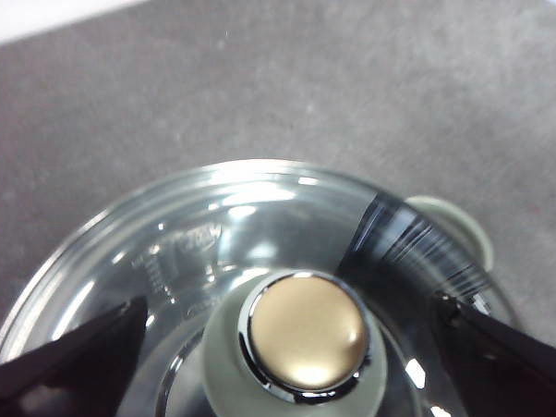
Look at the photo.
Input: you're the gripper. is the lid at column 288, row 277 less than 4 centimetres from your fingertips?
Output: yes
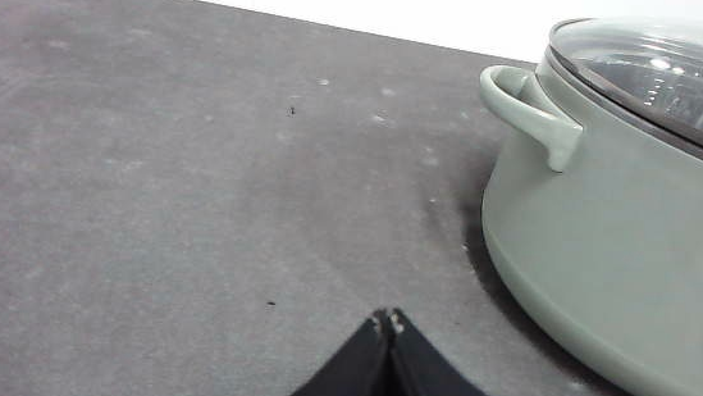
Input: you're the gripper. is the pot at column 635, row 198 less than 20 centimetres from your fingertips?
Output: yes
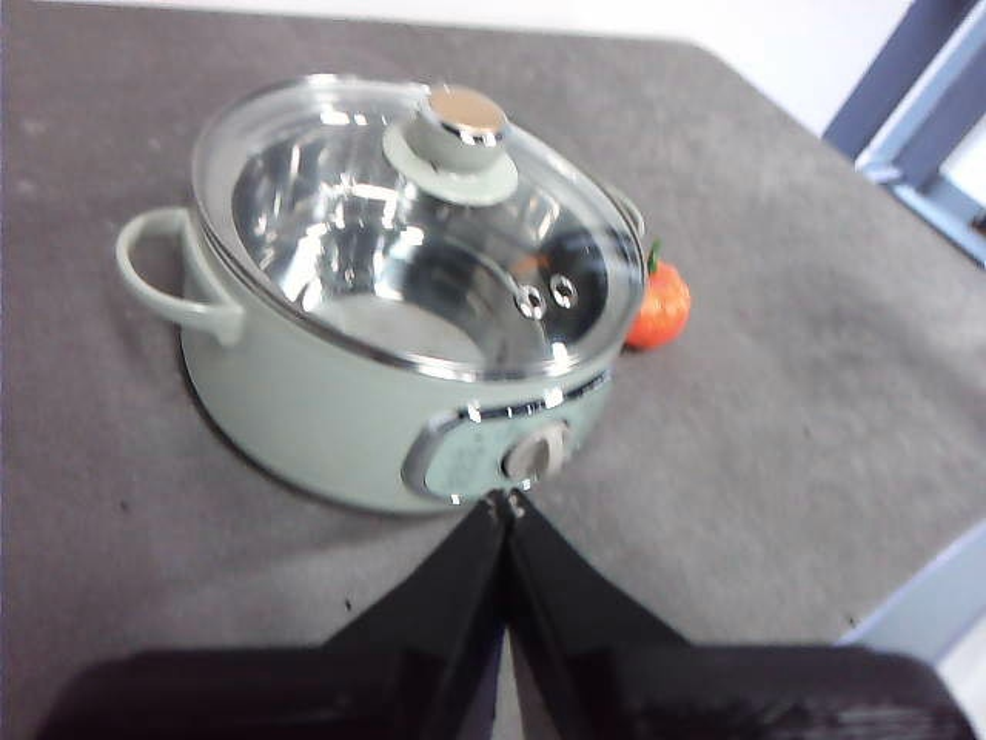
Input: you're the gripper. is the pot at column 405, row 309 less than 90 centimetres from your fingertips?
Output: yes
